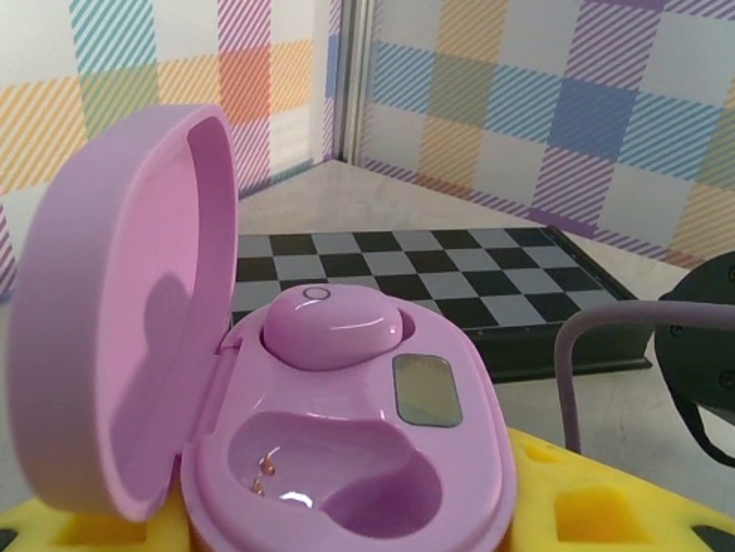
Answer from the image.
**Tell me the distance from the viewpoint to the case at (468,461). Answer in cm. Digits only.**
7

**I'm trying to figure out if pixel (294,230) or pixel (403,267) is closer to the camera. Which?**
pixel (403,267)

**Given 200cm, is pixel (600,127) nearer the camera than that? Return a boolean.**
true

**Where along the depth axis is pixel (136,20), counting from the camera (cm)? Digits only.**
53

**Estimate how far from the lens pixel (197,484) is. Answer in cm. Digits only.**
6

